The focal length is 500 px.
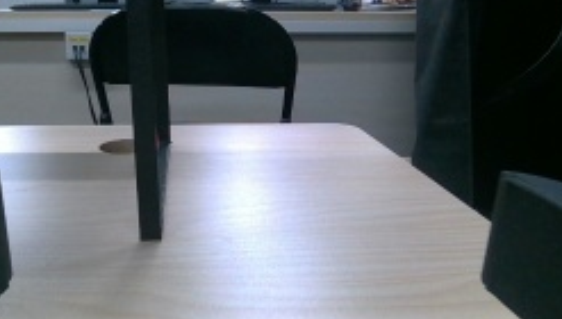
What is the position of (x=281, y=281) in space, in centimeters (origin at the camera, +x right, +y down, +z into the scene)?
(-0.1, 5.5, 22.7)

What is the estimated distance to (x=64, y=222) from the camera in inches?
10.69

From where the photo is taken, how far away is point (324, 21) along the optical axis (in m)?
1.455

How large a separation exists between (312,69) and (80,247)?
130.3 centimetres

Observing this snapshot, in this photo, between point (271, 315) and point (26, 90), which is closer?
point (271, 315)

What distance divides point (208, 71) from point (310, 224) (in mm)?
733

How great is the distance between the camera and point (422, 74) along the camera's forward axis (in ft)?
4.447

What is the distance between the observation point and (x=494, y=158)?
1323 mm

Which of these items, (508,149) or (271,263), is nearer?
(271,263)

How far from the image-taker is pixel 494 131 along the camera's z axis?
1306 millimetres

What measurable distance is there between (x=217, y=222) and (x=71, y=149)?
206 millimetres

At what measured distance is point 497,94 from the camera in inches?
51.34

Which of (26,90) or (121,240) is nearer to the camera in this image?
(121,240)

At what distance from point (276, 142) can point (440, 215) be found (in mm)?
182

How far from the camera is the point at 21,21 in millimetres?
1281

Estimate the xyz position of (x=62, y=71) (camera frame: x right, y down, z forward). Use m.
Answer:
(-0.628, -0.253, 1.345)

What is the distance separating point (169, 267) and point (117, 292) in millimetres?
31

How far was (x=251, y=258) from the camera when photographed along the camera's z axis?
0.245 m

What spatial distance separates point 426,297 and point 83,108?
1.339 metres

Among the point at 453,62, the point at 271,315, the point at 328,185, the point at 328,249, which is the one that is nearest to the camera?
the point at 271,315

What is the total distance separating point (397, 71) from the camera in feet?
5.063

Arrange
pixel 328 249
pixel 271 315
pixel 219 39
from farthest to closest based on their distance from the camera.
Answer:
pixel 219 39 → pixel 328 249 → pixel 271 315

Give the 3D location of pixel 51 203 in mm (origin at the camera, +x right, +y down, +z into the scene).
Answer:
(-145, 28, 295)
